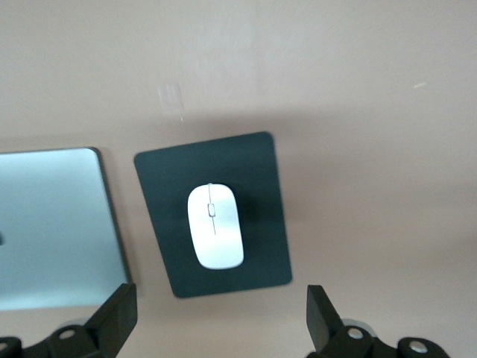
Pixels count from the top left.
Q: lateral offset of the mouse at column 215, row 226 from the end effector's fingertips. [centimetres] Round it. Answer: 2 centimetres left.
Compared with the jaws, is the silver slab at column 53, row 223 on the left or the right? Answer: Left.
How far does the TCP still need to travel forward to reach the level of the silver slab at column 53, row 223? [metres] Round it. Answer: 0.19 metres.
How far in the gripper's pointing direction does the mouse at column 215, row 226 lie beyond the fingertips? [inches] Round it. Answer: 7 inches.
